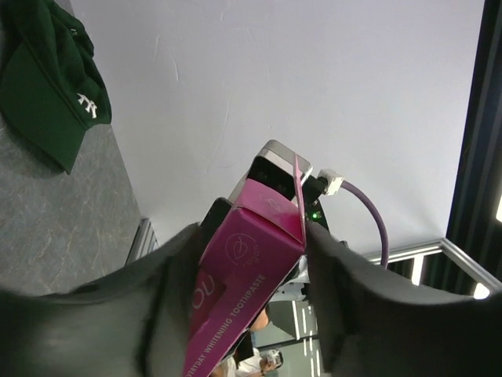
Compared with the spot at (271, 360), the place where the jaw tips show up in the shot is higher.
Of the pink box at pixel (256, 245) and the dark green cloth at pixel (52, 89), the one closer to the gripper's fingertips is the pink box.
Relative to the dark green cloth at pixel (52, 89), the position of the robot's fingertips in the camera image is lower.
